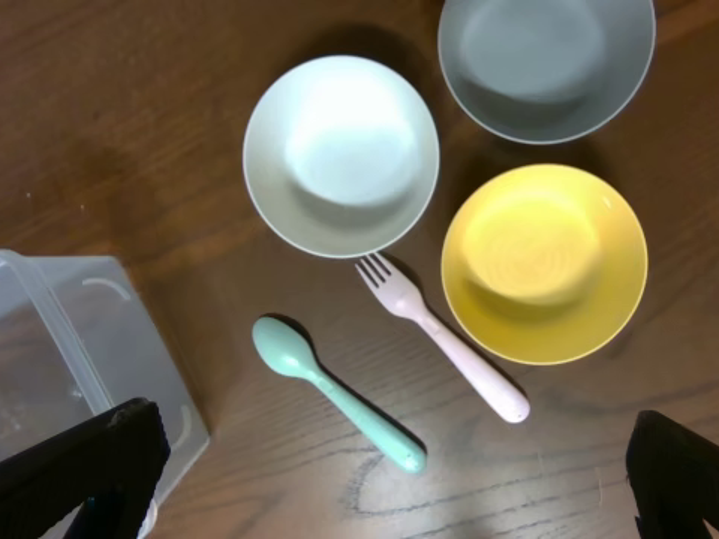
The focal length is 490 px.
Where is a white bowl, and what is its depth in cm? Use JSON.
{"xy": [342, 150], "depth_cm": 33.5}
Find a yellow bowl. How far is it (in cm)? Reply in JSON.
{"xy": [545, 246], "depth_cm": 32.7}
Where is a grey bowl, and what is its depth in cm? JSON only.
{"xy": [545, 59], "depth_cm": 31.4}
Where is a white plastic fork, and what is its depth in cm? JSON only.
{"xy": [391, 286], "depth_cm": 33.5}
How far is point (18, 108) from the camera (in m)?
0.36
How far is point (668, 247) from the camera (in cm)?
32.0
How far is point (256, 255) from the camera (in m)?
0.35
